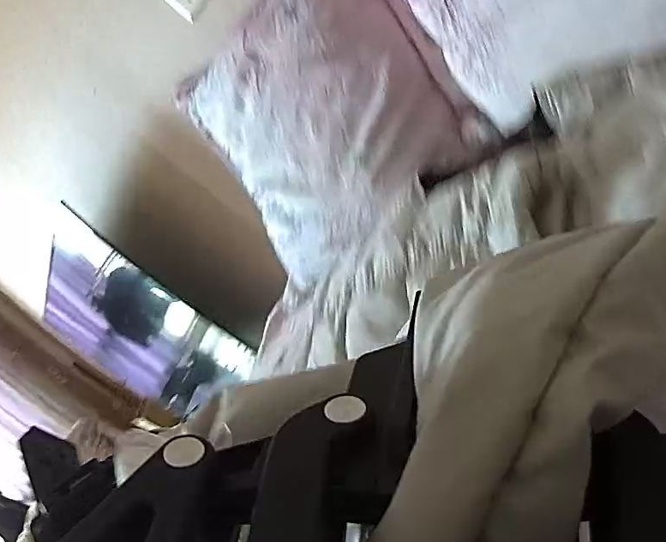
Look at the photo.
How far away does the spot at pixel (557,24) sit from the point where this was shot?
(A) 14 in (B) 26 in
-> (A) 14 in
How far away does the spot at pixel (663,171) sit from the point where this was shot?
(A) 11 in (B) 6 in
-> (A) 11 in
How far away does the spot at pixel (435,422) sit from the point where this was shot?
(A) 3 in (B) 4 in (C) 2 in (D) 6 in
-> (A) 3 in
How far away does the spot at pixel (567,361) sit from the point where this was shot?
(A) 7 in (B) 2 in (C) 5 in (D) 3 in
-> (D) 3 in
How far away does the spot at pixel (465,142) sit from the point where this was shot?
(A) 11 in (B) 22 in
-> (B) 22 in
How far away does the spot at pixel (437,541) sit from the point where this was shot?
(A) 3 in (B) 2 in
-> (A) 3 in
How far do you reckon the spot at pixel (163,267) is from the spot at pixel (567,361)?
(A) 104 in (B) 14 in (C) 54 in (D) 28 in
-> (C) 54 in
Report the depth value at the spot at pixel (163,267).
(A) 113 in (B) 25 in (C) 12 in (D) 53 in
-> (D) 53 in
